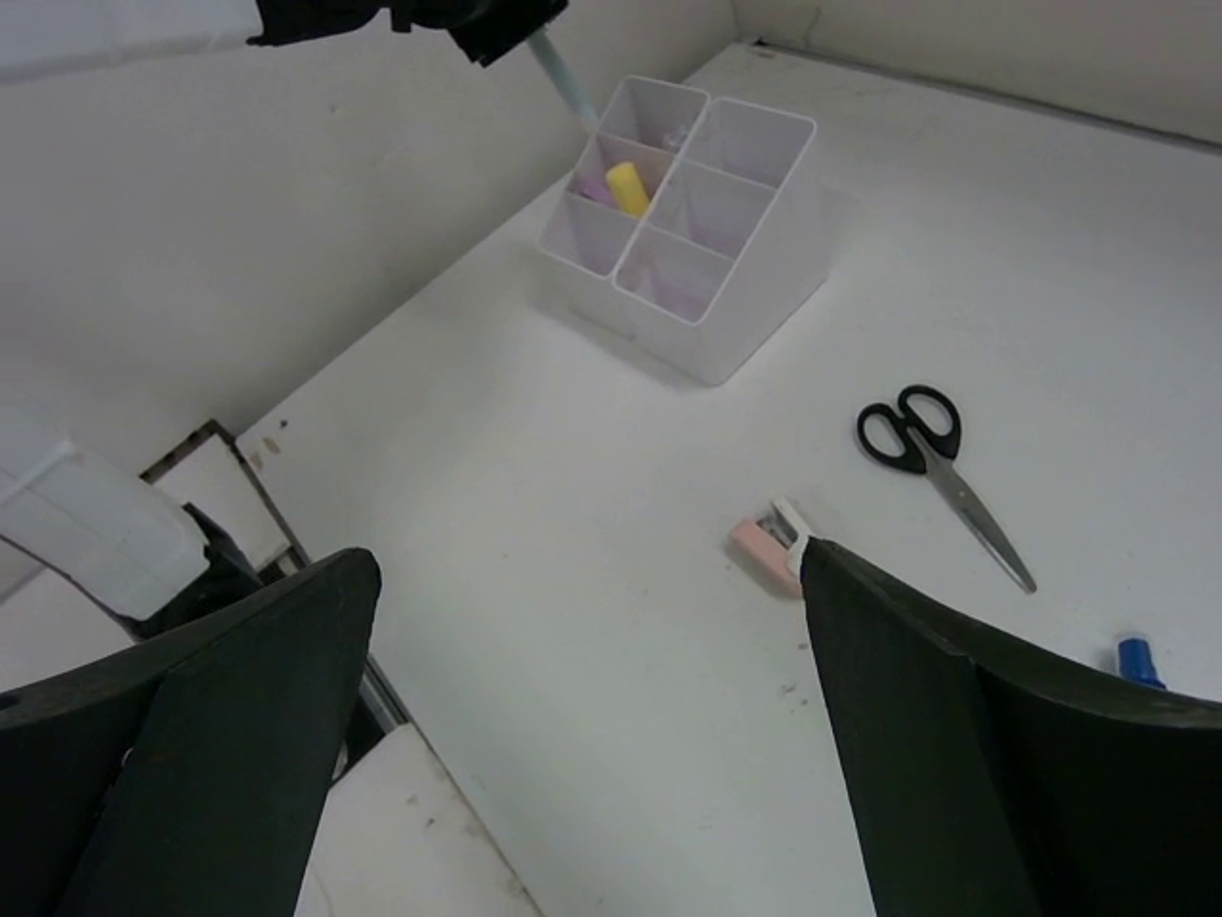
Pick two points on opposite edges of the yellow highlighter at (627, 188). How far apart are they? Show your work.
Real span ≈ 4.0 cm
Edge pixels: (617, 167), (641, 215)
Span in pixels = √((641 − 617)² + (215 − 167)²) = 54 px
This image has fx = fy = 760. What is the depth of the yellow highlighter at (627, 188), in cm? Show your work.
Distance from the camera = focal length × real span / span in pixels = 760 × 4.0 / 54 = 56.3 cm
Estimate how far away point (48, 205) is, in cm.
57.5
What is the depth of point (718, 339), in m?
0.539
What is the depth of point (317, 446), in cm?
67.8
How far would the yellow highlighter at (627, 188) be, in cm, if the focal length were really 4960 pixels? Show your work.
Distance from the camera = focal length × real span / span in pixels = 4960 × 4.0 / 54 = 367.4 cm
